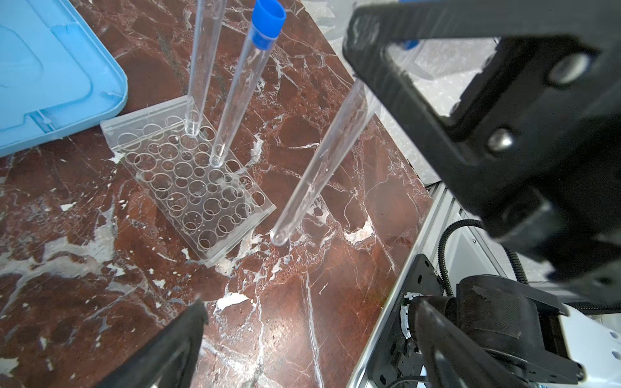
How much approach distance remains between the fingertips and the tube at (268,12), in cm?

Estimated 7.1 cm.

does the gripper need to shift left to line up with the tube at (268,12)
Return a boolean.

True

